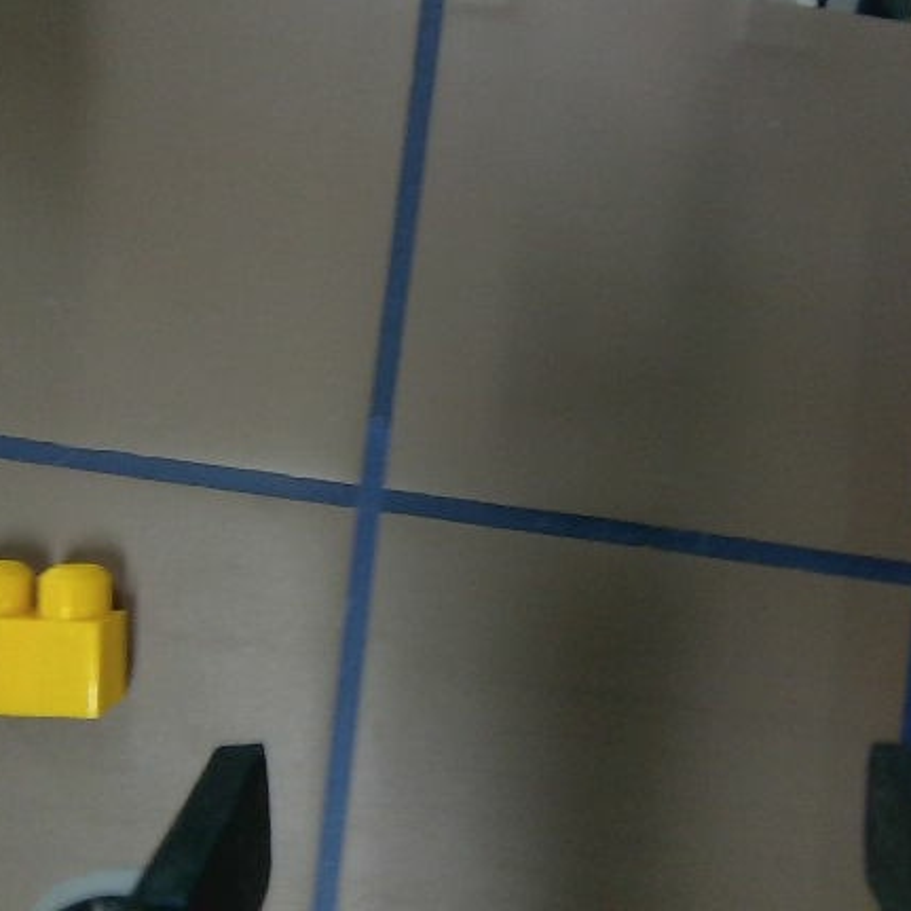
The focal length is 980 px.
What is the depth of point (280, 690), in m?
0.413
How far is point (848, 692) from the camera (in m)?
0.416
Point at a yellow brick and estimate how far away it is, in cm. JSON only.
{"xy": [34, 641], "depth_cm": 38.0}
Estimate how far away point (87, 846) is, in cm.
41.2
